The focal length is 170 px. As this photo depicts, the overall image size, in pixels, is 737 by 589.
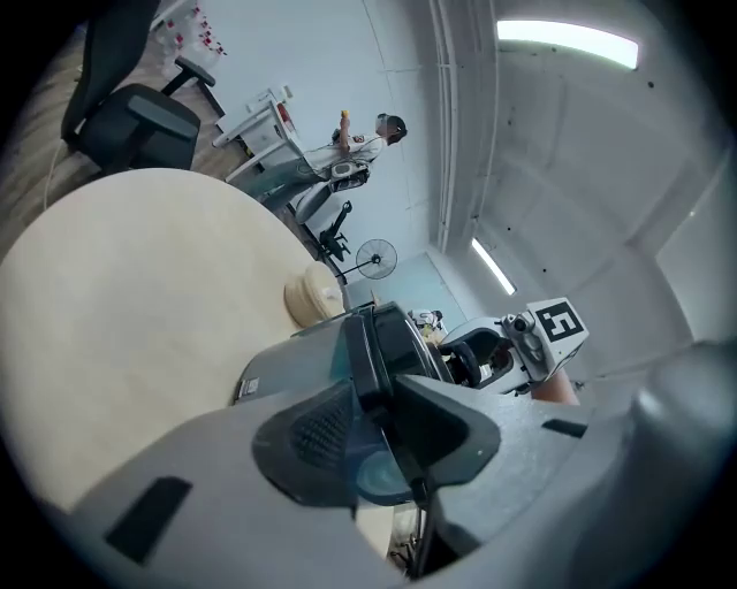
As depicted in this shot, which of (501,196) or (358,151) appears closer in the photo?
(358,151)

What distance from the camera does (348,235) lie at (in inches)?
139.60

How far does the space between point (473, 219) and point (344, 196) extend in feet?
7.545

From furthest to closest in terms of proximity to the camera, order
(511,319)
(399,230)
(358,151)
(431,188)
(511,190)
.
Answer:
1. (399,230)
2. (431,188)
3. (511,190)
4. (358,151)
5. (511,319)

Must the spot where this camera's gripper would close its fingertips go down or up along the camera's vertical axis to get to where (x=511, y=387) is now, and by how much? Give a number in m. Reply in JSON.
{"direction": "down", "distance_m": 0.057}

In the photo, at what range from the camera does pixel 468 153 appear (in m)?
2.401

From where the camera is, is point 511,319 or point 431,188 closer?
point 511,319

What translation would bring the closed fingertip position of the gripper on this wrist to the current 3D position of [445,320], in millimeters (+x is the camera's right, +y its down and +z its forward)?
(1666, 575, 3572)

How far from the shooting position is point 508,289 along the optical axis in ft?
7.994

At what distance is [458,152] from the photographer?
2.368 metres

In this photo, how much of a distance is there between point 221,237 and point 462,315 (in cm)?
415.1

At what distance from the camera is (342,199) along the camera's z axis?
2864 mm

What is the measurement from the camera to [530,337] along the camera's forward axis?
175 mm

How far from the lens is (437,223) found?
13.366ft

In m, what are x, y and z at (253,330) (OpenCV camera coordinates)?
(-0.184, 0.061, 0.242)

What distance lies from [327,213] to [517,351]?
336.0 cm

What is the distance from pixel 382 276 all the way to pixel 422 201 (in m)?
1.865

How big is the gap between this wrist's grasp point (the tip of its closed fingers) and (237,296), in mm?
256

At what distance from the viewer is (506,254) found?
3135mm

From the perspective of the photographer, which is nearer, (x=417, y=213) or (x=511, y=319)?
(x=511, y=319)

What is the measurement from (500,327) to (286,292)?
0.415 metres

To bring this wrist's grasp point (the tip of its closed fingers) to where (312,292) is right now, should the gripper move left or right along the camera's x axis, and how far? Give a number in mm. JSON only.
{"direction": "left", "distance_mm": 129}

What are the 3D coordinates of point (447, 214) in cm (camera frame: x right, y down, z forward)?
(157.6, -159.5, 320.6)

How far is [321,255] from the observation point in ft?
10.470

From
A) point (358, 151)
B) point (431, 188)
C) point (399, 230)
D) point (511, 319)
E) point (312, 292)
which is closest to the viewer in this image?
point (511, 319)

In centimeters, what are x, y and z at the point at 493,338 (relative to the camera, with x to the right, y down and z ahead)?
(17.4, 6.6, 21.1)

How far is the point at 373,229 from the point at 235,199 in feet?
11.613
